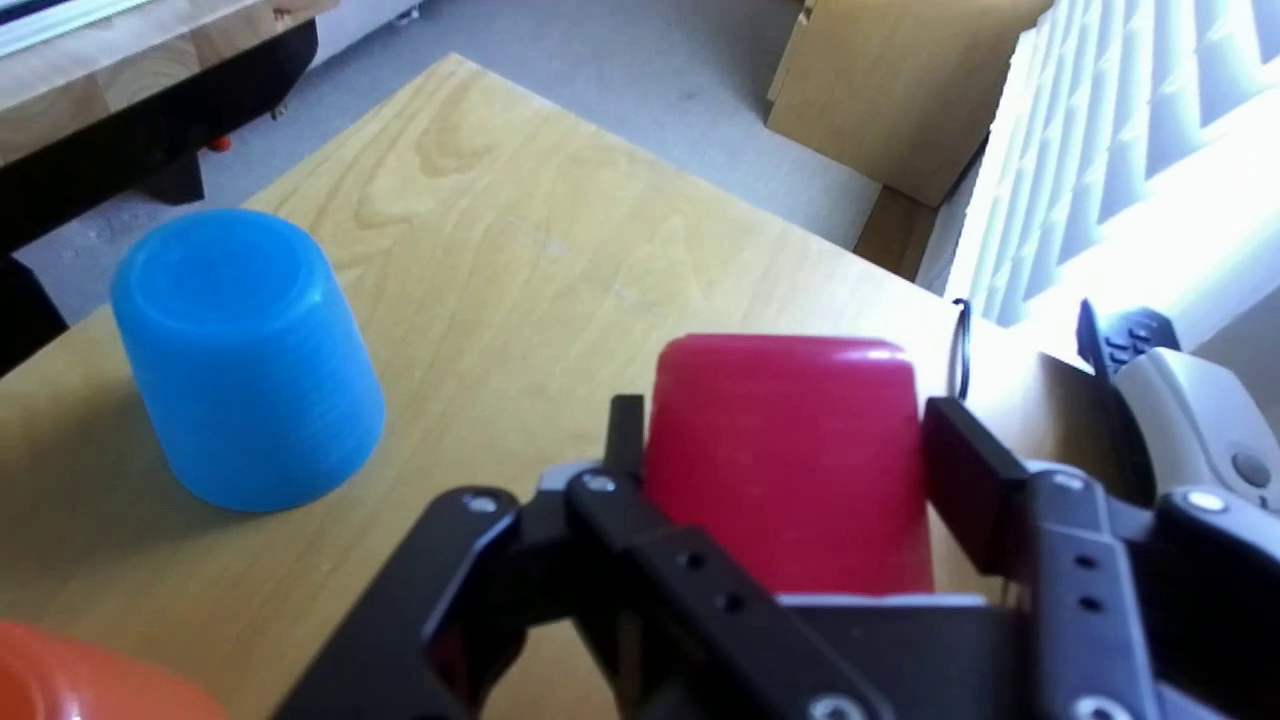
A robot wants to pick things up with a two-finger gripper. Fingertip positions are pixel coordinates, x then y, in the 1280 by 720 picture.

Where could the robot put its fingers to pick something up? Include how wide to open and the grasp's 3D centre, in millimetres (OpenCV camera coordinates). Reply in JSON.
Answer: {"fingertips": [[95, 397], [385, 314]], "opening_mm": 84, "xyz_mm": [-124, -3, 232]}

